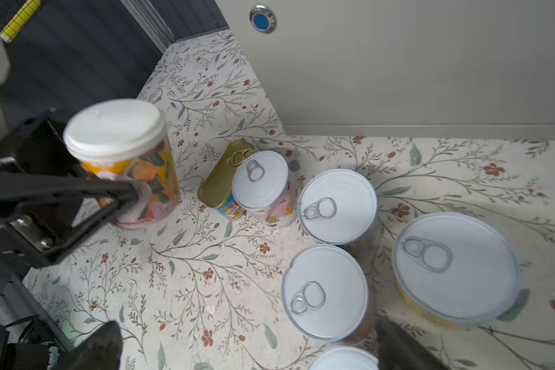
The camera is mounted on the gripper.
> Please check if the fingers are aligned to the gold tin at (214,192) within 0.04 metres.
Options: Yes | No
No
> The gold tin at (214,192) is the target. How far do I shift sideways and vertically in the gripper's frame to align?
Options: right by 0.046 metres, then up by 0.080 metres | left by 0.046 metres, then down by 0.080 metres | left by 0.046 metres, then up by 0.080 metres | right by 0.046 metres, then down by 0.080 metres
left by 0.046 metres, then down by 0.080 metres
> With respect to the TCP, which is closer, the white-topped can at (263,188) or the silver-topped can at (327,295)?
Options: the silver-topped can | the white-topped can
the silver-topped can
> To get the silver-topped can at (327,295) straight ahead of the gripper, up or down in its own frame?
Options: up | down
down
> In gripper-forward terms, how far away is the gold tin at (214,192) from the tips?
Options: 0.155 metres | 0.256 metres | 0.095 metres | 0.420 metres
0.256 metres
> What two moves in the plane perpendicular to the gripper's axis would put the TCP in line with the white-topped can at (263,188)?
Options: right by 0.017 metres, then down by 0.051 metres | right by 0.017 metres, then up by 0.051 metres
right by 0.017 metres, then down by 0.051 metres
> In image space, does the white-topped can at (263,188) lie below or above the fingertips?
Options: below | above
above
